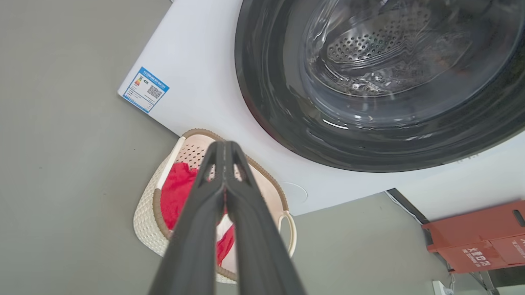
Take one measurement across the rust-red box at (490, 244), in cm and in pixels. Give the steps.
Actual span ~ 27.8 cm
Opposite edges: (483, 209), (495, 269)
Span in the image = sqrt((495 - 483)**2 + (269 - 209)**2) = 61 px
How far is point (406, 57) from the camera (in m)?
0.41
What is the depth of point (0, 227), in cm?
34.2
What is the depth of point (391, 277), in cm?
85.4
